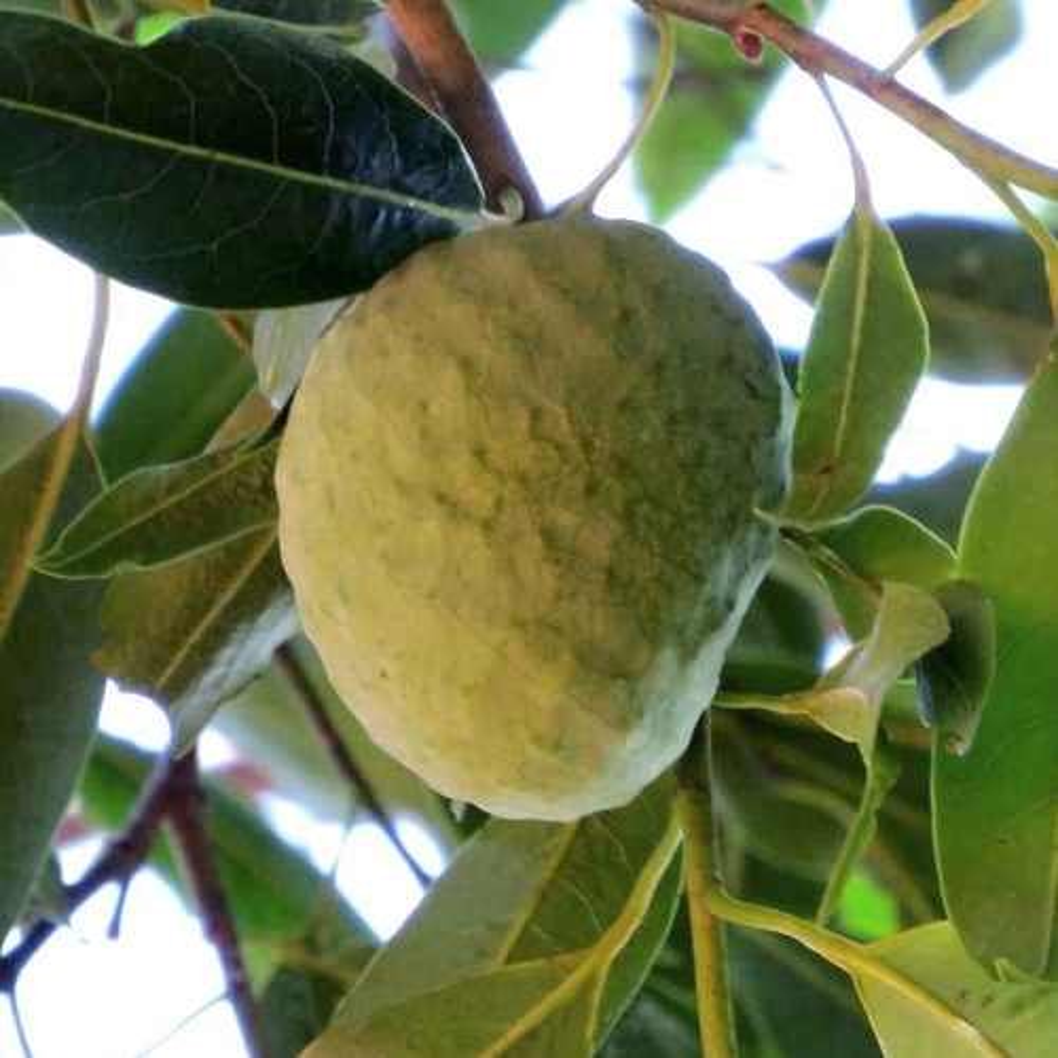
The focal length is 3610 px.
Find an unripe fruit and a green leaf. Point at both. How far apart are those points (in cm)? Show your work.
Unripe fruit: at (536, 508), depth: about 48.7 cm
Green leaf: at (855, 369), depth: about 52.8 cm
Gap across the image: about 5.1 cm
Depth gap = 52.8 - 48.7 = 4.1 cm
Straight-line distance = sqrt(gap across the image^2 + depth gap^2) = sqrt(5.1^2 + 4.1^2) = 6.5 cm
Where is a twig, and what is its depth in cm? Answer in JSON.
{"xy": [343, 756], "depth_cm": 72.7}
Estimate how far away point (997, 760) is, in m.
0.513
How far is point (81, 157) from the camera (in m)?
0.498
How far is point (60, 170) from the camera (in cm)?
49.7
